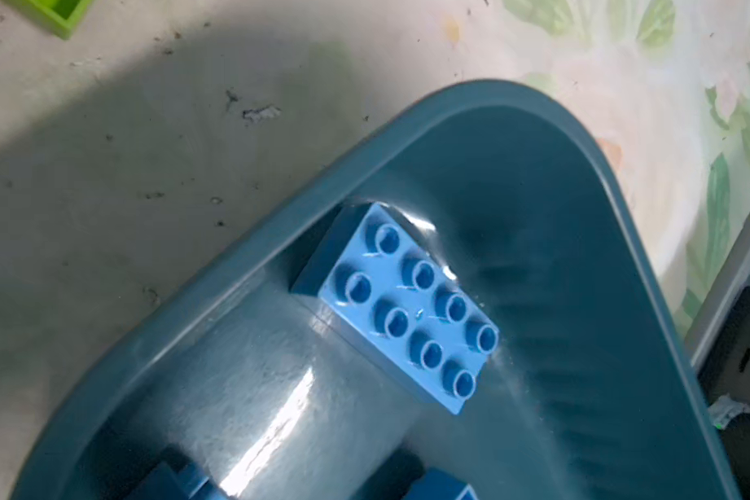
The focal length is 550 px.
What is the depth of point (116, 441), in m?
0.13
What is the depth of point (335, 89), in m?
0.17
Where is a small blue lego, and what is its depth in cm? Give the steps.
Location: (411, 320)
Opposite edges: (364, 352), (439, 267)
Size in pixels = √((439 - 364)² + (352 - 267)²) = 113 px
Physical size ≈ 3.0 cm
Depth = focal length · physical size / size in pixels = 550 · 3.0 / 113 = 14.6 cm
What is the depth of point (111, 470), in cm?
13.4
